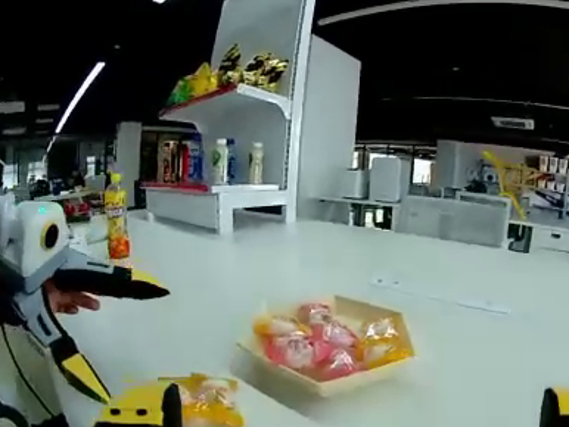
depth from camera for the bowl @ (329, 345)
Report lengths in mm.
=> roughly 304 mm
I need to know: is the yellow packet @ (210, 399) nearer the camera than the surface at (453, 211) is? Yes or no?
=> yes
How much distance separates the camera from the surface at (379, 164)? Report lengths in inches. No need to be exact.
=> roughly 103 in
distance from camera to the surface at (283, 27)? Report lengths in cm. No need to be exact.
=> roughly 128 cm
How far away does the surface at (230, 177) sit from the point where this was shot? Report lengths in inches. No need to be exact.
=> roughly 57 in
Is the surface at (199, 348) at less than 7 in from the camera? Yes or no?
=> no
